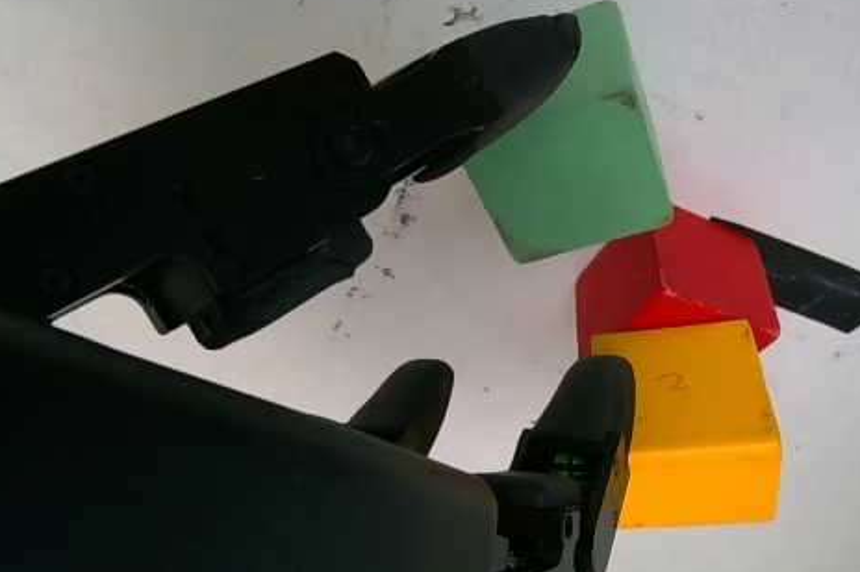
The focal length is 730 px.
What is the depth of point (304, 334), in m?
0.327
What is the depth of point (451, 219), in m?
0.270
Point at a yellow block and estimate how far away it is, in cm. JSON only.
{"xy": [707, 447], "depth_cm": 19.9}
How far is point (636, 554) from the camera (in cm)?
45.9
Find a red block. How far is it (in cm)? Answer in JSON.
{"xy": [690, 271], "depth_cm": 23.2}
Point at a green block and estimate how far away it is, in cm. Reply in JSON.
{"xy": [569, 178], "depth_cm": 19.3}
